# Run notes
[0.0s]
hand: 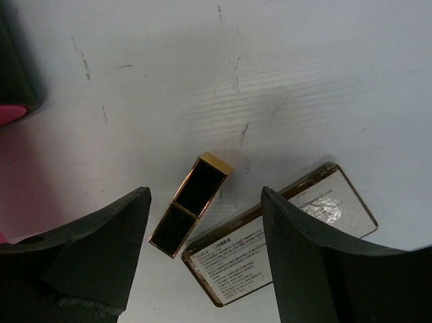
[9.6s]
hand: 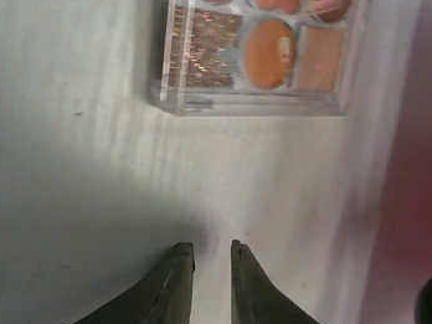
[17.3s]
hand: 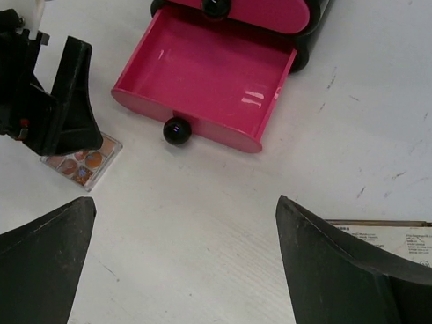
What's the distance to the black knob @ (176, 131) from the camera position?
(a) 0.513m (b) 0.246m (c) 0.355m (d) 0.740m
c
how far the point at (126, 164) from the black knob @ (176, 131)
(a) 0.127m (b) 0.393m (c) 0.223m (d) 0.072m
d
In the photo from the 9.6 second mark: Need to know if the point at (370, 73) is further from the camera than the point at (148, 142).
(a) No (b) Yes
b
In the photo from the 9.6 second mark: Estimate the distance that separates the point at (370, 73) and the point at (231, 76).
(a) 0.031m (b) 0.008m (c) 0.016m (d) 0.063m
d
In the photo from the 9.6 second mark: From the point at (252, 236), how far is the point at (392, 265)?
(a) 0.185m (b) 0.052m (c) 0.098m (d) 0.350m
c
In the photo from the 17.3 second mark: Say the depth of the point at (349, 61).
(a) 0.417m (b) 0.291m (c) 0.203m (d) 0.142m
a
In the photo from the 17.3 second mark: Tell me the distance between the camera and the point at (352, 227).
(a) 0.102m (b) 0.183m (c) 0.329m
c
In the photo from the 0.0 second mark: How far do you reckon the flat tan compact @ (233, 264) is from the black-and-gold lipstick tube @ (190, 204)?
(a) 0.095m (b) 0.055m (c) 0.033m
b
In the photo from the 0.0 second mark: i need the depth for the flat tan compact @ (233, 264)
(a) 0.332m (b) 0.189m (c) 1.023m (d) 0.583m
b
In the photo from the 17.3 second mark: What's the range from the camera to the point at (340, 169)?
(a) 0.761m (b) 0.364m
b
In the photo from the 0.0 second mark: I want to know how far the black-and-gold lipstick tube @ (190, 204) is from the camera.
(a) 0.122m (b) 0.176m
b
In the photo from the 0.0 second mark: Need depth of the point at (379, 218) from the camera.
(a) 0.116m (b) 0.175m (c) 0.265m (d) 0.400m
b
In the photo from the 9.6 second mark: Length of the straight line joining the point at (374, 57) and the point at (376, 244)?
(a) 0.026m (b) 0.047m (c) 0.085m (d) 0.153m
c
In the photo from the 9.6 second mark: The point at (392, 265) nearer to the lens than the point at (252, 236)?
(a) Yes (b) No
b
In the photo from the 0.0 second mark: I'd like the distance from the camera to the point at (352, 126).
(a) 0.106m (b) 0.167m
b
